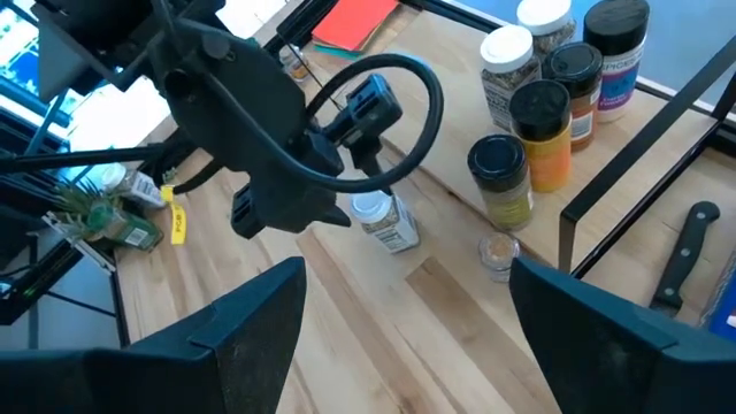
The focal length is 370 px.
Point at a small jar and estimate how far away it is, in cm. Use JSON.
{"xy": [497, 159], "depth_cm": 28.9}
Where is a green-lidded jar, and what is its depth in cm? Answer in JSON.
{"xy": [113, 223], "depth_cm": 60.5}
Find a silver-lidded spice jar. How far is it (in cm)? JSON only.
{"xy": [547, 18], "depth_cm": 32.5}
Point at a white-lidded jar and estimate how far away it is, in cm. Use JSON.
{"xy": [382, 214], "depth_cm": 37.0}
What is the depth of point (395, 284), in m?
0.44
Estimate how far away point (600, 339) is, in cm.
6.9
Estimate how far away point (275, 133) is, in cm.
20.4
